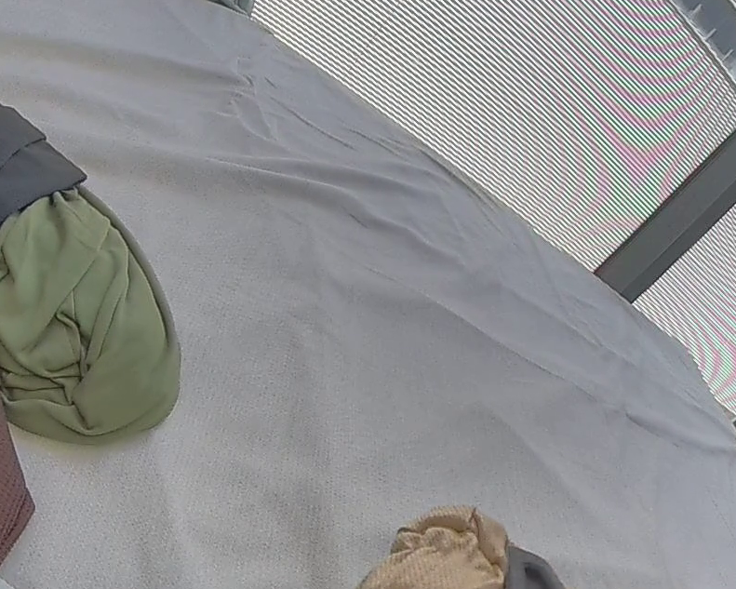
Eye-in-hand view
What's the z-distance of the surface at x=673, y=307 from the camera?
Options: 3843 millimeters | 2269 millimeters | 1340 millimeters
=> 1340 millimeters
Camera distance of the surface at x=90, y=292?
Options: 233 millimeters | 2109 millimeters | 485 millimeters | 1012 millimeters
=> 233 millimeters
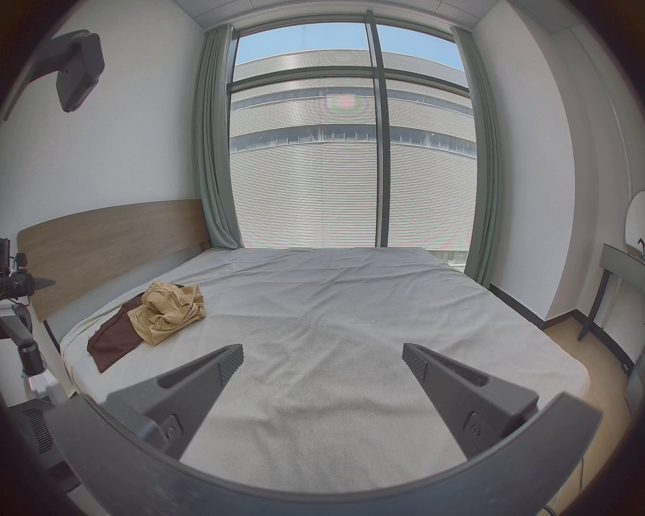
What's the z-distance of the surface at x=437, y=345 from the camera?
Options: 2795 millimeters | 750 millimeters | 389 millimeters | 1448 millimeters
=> 389 millimeters
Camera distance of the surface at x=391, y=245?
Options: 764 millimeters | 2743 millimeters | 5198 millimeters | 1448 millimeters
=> 1448 millimeters
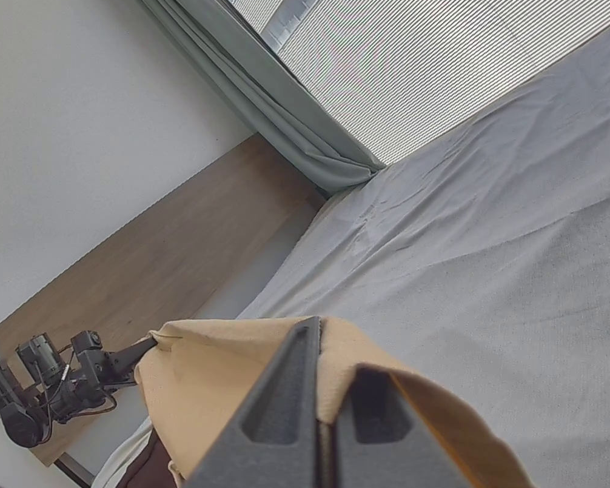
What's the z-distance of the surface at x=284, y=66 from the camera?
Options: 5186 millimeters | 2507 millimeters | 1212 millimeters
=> 1212 millimeters
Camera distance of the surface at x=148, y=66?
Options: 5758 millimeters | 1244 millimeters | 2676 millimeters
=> 1244 millimeters
